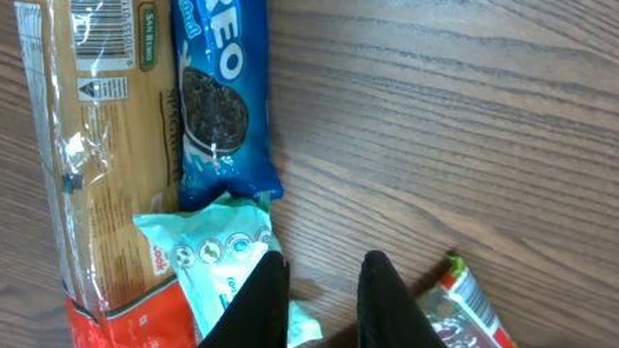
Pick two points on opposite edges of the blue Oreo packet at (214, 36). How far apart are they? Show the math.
Real size ≈ 4.5 cm
Edge pixels: (174, 38), (267, 34)
Apparent size = sqrt((267 - 174)^2 + (38 - 34)^2) = 93 px
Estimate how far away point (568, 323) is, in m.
0.308
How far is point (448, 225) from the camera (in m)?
0.285
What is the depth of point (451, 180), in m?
0.276
